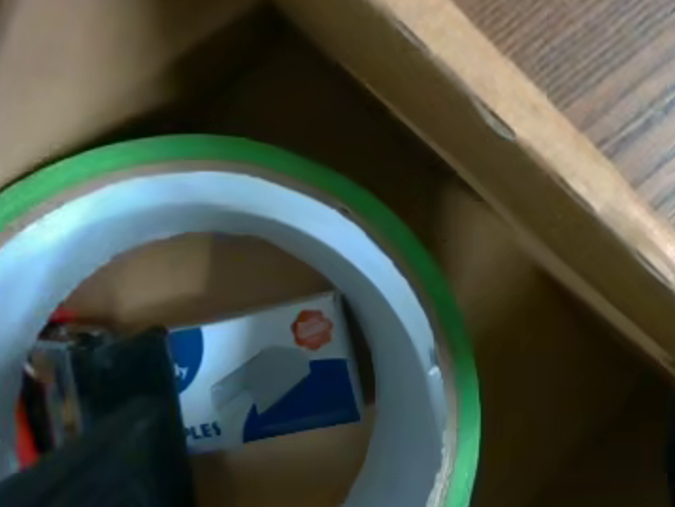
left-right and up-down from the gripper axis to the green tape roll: left: 2.0 in and up: 1.4 in
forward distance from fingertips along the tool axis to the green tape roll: 0.7 in
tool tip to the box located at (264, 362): 1.8 in
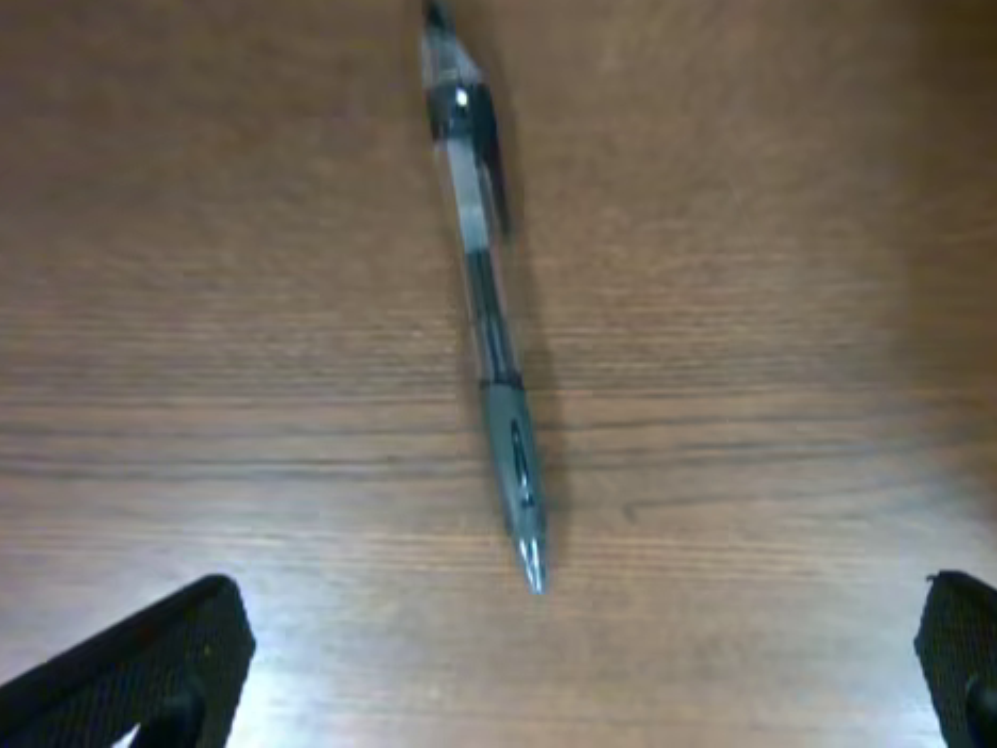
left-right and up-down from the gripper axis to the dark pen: left: 1.2 in and up: 2.1 in
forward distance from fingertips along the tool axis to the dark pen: 3.8 in
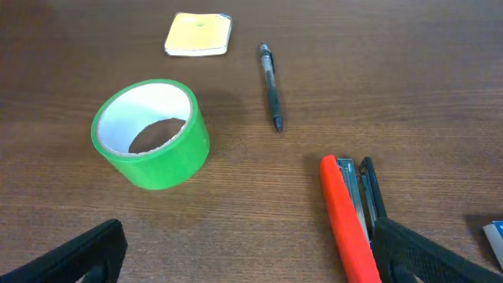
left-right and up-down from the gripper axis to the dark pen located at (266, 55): right: 0.7 in and up: 1.2 in
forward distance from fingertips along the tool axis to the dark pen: 10.1 in
